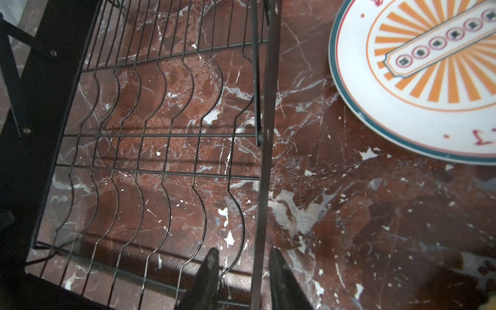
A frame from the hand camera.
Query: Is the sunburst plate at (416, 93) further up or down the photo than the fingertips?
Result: up
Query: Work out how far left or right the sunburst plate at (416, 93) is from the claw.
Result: 0.140 m right
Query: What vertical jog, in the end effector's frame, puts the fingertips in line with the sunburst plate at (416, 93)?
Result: 0.067 m up
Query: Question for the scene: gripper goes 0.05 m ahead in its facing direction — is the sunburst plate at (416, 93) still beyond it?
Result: yep
